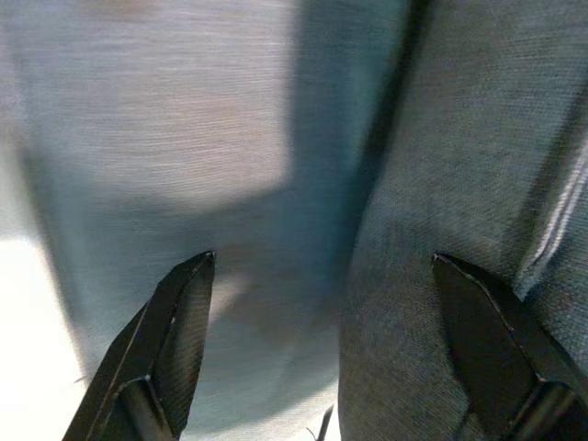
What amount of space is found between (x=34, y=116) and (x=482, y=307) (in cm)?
10.7

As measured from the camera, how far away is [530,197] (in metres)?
0.090

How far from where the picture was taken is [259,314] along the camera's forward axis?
14.4 cm

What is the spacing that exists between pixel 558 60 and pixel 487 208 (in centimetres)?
3.8

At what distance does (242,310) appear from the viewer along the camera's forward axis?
124 millimetres

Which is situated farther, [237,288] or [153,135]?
[237,288]

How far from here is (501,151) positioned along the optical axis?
97 millimetres

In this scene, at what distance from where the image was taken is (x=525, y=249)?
92 millimetres

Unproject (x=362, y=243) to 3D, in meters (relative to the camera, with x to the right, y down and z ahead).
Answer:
(0.026, 0.011, 0.143)

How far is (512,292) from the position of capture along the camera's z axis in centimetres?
8.9

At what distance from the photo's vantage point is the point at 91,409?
7.2 cm

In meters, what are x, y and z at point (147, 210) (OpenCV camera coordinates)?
(-0.042, -0.002, 0.104)

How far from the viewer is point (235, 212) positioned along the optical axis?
4.77 inches

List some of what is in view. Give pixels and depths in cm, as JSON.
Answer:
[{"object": "seat", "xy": [164, 109], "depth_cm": 9.1}]

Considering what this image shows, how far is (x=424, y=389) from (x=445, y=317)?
0.024 m

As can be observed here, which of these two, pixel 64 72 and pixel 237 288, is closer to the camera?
pixel 64 72

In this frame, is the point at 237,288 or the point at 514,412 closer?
the point at 514,412
